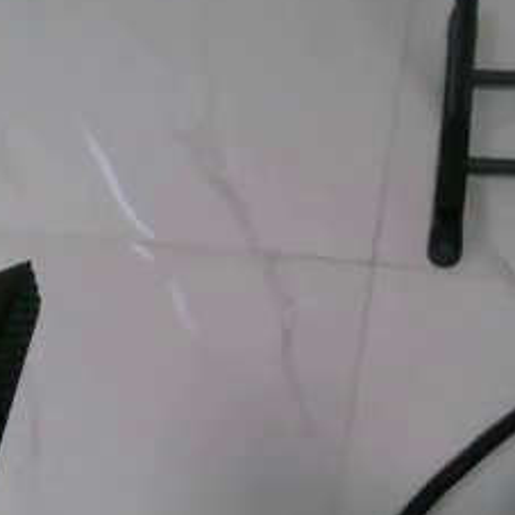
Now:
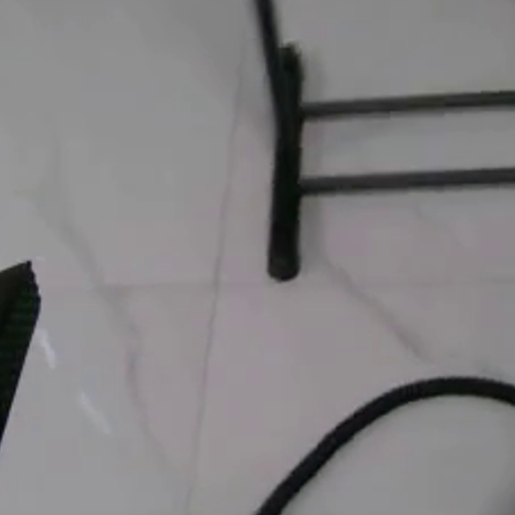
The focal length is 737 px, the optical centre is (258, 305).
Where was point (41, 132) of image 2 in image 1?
[196, 75]
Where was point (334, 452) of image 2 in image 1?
[484, 453]
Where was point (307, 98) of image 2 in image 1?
[480, 65]
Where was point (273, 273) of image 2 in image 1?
[433, 258]
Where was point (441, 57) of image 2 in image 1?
out of view
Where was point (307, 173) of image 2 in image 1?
[475, 152]
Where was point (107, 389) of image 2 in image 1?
[261, 359]
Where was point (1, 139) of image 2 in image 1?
[154, 78]
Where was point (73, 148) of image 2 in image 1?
[229, 96]
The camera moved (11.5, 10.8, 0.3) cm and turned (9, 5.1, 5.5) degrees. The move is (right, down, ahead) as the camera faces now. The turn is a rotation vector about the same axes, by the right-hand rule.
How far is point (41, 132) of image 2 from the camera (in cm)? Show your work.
In image 1: (196, 75)
Lens distortion: small
Corrected for the turn = (196, 75) rotated by (-9, -5.1, -5.5) degrees = (117, 205)
Disparity in x = 117 - 41 = 76 px
Pixels from centre = 117 - 258 = -141 px
Depth = (focal length × move right - pixels from centre × move ahead) / disparity = (737 × 11.5 - (-141) × 0.3) / 76 = (8475.5 - (-42.3)) / 76 = 8517.8 / 76 = 112.1 cm
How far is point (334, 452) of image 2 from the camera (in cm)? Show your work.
In image 1: (484, 453)
Lens distortion: small
Corrected for the turn = (484, 453) rotated by (-9, -5.1, -5.5) degrees = (441, 553)
Disparity in x = 441 - 334 = 107 px
Pixels from centre = 441 - 258 = 183 px
Depth = (focal length × move right - pixels from centre × move ahead) / disparity = (737 × 11.5 - 183 × 0.3) / 107 = (8475.5 - 54.9) / 107 = 8420.6 / 107 = 78.7 cm
